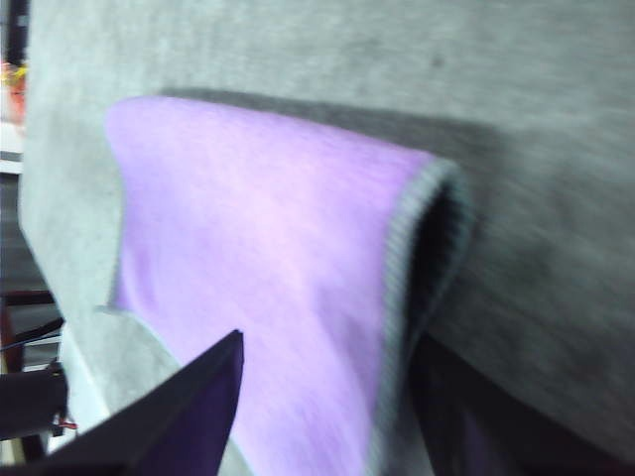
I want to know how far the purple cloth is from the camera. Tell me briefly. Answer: Roughly 14.7 cm from the viewpoint.
